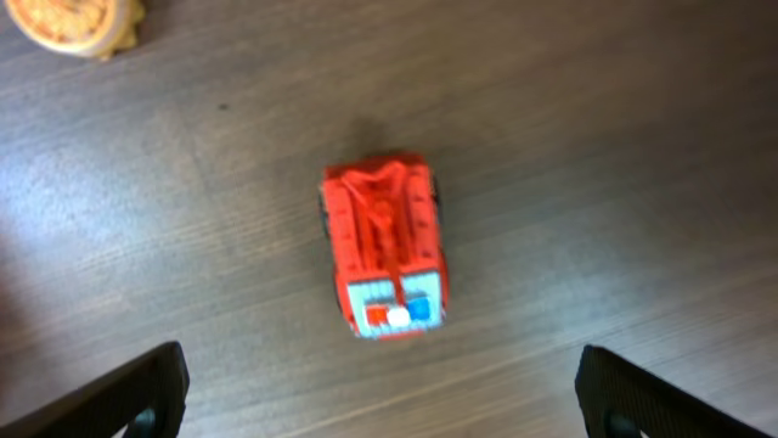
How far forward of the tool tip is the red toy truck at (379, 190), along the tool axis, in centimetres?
7.7cm.
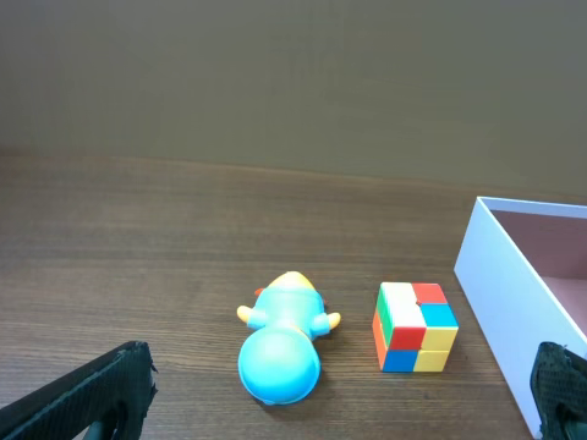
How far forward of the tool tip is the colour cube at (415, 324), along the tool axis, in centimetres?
15.0cm.
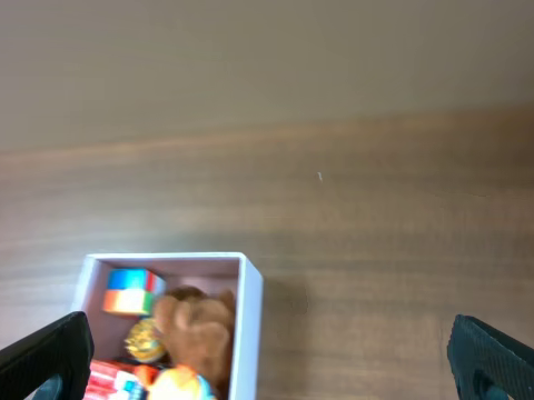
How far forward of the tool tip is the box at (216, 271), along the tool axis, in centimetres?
29.2cm.
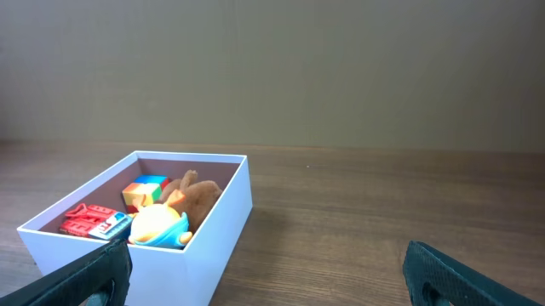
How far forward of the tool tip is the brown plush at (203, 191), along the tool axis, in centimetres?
20.3cm.
